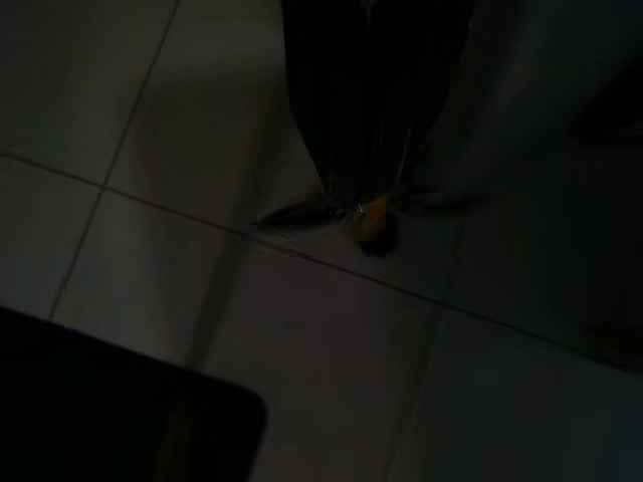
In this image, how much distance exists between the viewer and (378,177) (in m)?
0.090

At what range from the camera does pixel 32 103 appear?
0.764 meters

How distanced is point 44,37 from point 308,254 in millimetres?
700

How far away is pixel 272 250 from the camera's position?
67.5 cm

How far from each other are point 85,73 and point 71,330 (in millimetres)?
487

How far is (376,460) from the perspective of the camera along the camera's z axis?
0.669 metres

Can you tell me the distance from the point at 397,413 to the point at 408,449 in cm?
6.4

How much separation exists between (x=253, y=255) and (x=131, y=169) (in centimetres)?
26.8

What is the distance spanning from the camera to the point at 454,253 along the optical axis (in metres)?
0.686

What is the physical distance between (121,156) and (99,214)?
111 mm

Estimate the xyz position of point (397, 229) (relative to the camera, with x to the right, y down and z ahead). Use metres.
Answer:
(0.127, -0.034, 0.677)

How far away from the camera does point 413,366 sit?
67.6cm

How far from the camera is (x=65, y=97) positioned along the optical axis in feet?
2.488

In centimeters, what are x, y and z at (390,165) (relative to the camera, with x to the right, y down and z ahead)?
(1.5, -1.8, 8.6)

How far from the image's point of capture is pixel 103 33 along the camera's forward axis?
0.771 metres

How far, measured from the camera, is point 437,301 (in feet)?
2.234

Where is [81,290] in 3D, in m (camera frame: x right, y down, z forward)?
(-0.404, 0.069, 0.669)

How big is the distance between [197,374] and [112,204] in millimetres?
326
